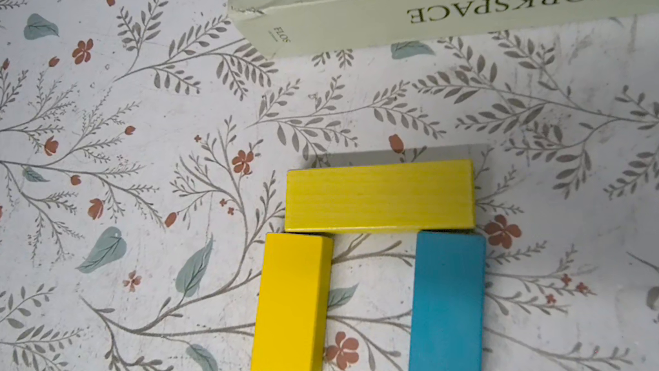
Q1. Longest side of the yellow block near (406,196) — how long?
A1. 8.9 cm.

Q2. How wide is the yellow block near (406,196) where the fingers would close on it?
A2. The yellow block near (406,196): about 2.9 cm.

Q3. Let me know the depth of the teal block near (448,280).
A3. Roughly 18.7 cm.

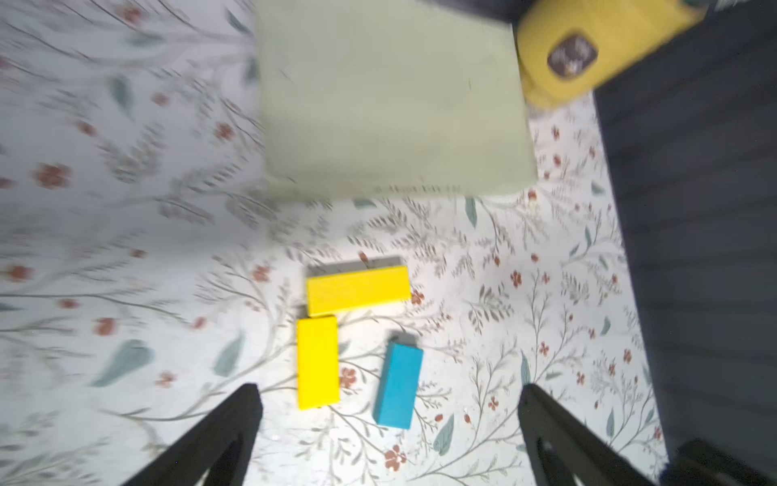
Q4. How wide is the blue block near (392,414) where the fingers would close on it?
A4. The blue block near (392,414): about 3.2 cm.

Q5. Let me know the depth of the blue block near (392,414).
A5. Roughly 22.1 cm.

